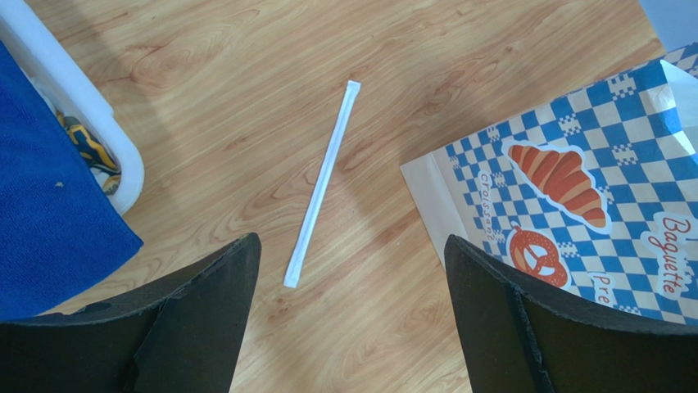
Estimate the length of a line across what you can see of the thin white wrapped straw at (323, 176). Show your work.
True size ≈ 24.2 cm
Edges: (289, 286), (354, 81)
Apparent size = √((354 - 289)² + (286 - 81)²) = 215 px
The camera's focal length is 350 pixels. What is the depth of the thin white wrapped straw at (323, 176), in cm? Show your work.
Distance from the camera = focal length × true size / apparent size = 350 × 24.2 / 215 = 39.4 cm
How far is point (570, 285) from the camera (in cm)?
25.6
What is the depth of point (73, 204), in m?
0.230
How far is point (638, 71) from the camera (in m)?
0.163
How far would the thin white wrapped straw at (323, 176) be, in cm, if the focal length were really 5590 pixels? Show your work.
Distance from the camera = focal length × true size / apparent size = 5590 × 24.2 / 215 = 629.2 cm
